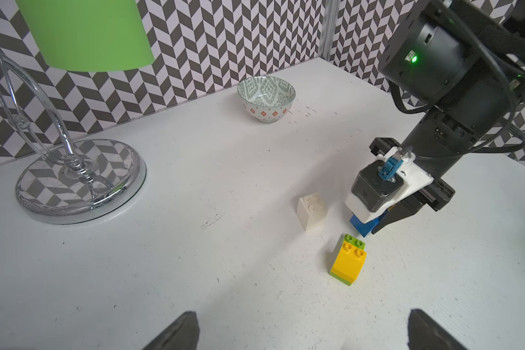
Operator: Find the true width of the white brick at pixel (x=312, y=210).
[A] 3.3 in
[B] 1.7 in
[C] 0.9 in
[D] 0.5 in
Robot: B
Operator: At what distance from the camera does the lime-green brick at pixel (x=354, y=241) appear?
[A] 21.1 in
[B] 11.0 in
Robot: B
